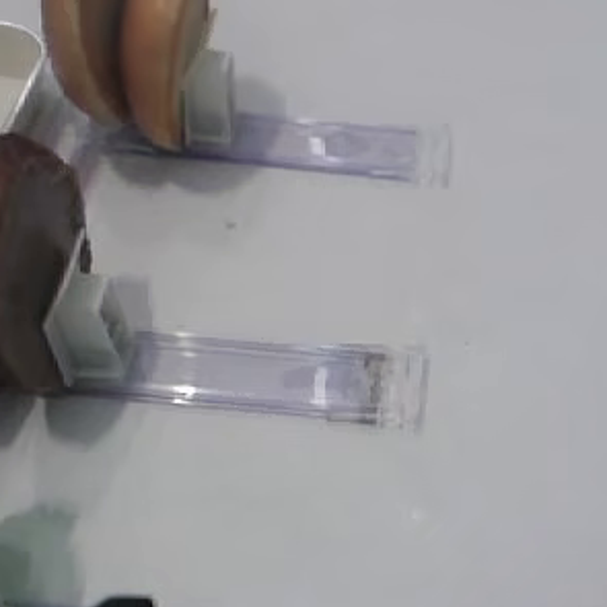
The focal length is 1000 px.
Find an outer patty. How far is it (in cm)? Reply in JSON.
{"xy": [25, 217], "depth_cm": 34.4}
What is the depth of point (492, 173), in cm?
49.3
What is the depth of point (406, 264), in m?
0.453
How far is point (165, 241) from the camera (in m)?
0.453
